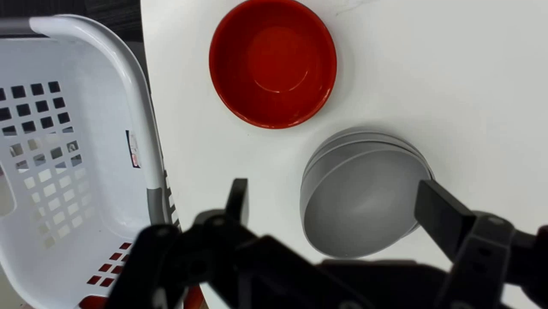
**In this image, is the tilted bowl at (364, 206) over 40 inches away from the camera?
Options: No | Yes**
No

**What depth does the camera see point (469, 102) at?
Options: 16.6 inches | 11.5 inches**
16.6 inches

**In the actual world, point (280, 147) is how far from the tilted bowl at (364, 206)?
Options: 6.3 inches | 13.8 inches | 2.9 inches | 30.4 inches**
6.3 inches

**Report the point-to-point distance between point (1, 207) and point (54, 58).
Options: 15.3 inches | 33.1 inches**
15.3 inches

